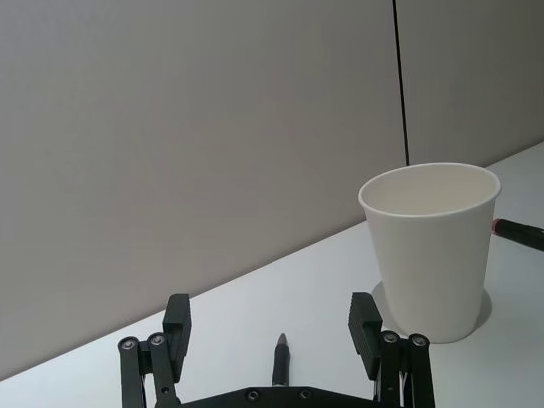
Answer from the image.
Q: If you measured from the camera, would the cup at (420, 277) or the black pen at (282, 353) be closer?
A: The cup.
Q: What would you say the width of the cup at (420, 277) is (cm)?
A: 7.7 cm.
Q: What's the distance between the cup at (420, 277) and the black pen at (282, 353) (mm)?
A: 118 mm.
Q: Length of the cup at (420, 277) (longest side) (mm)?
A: 130 mm.
